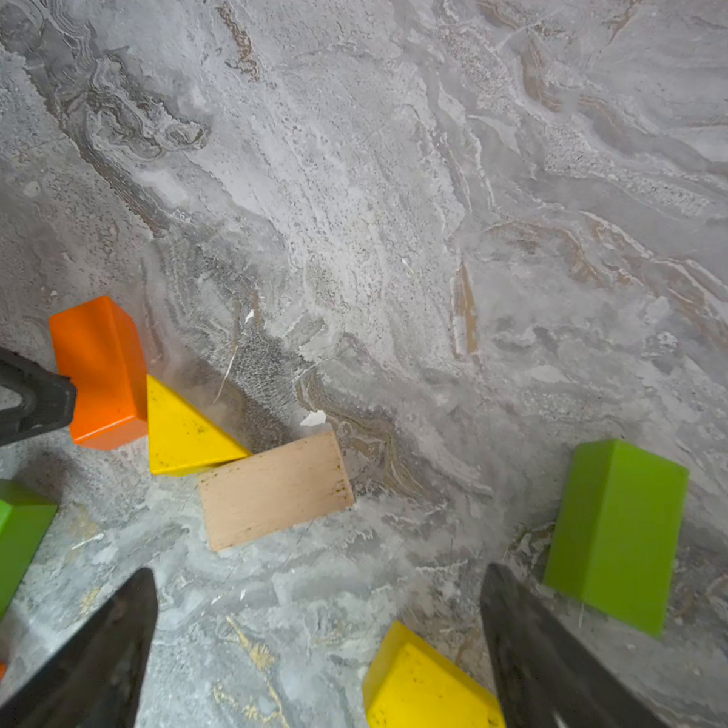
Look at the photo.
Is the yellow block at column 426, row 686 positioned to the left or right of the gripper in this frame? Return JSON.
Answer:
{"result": "right"}
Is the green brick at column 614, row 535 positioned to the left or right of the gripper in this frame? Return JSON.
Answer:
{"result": "right"}
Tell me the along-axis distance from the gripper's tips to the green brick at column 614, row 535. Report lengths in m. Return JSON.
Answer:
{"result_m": 0.049}
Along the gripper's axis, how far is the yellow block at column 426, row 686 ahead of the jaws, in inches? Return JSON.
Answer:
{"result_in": 0.7}
